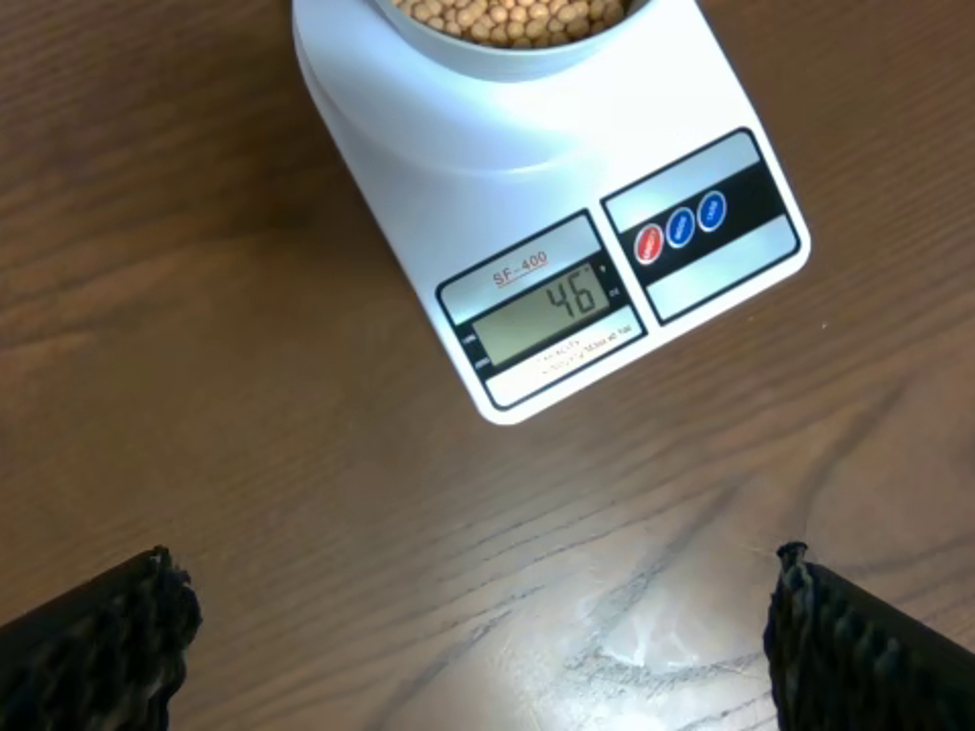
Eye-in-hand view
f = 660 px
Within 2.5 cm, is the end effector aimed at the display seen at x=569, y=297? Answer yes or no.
no
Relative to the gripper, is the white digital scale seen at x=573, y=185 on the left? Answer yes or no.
no
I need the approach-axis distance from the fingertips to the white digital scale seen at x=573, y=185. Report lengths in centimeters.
Around 18.8 cm to go.
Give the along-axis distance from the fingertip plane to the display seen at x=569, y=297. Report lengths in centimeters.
17.2 cm.
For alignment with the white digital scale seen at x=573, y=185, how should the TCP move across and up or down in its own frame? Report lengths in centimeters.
It's 3.4 cm to the right and 2.3 cm up.
